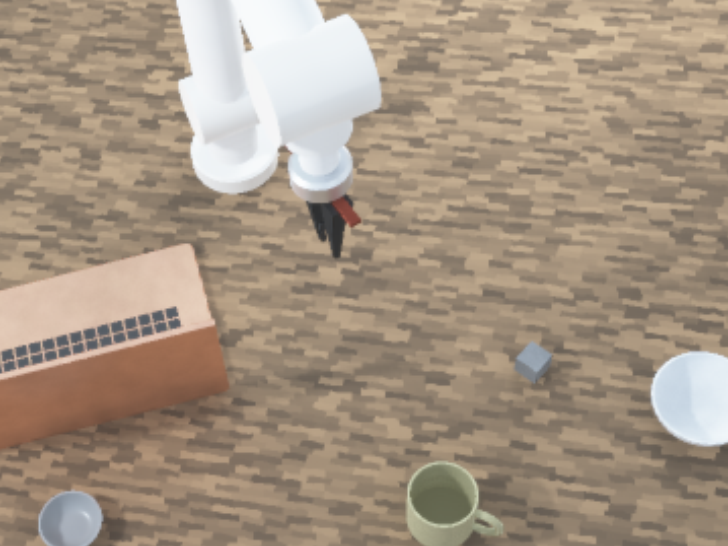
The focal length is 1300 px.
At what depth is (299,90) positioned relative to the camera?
1189mm

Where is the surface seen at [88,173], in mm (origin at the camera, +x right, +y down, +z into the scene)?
(-401, -145, 1873)

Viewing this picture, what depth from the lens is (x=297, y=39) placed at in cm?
120.9

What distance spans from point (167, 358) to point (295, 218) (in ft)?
1.212

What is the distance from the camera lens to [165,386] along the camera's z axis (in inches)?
63.33

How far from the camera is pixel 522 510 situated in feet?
5.233

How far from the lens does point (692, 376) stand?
5.494 ft

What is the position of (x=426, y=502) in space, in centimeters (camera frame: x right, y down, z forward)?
(7.6, 28.1, 159.7)

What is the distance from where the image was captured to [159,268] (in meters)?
1.771

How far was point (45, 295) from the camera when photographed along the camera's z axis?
1.752m

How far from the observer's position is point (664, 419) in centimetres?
163.9

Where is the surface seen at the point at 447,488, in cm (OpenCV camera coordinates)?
(10.1, 26.4, 160.7)

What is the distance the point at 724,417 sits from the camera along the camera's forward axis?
165.3cm
